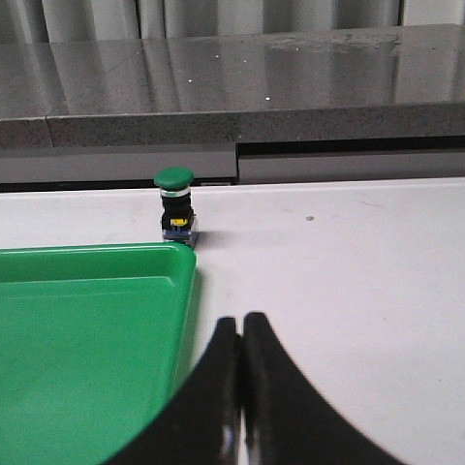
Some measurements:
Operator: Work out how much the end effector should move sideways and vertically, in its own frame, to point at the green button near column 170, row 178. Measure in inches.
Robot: 2.7 in left / 1.9 in down
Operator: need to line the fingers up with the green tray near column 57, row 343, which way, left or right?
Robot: left
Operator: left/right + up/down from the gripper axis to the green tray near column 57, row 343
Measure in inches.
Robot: 5.7 in left / 5.8 in down
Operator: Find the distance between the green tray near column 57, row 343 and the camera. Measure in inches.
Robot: approximately 14.6 in
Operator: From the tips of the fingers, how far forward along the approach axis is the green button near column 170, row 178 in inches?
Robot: approximately 13.2 in
